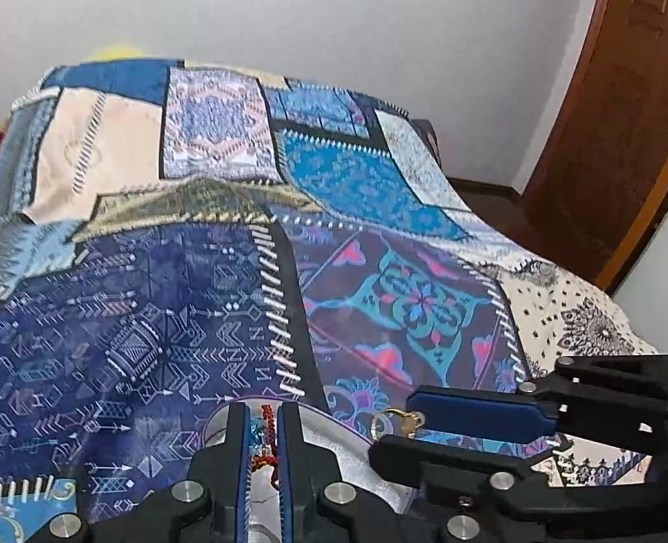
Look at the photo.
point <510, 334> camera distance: 32.0 cm
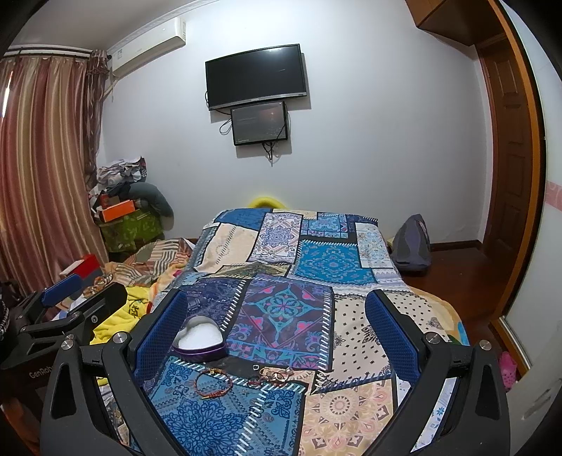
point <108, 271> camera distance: 91.6 cm
